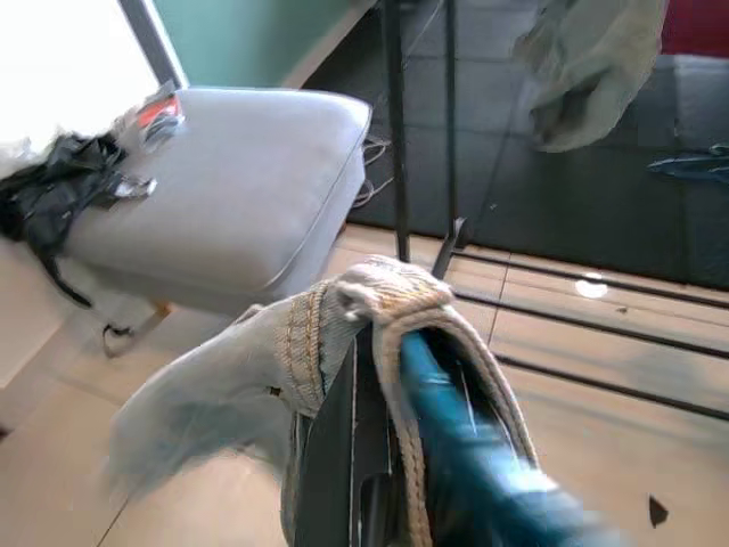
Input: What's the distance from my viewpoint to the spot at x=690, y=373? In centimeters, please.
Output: 83.5
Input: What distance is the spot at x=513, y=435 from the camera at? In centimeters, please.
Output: 7.8
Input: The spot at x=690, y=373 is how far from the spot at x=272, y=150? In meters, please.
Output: 0.853
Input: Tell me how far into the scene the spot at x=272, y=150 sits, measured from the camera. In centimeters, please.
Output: 85.1
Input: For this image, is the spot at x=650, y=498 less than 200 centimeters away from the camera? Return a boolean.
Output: true
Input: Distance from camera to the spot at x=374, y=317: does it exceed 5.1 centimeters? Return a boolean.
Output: true
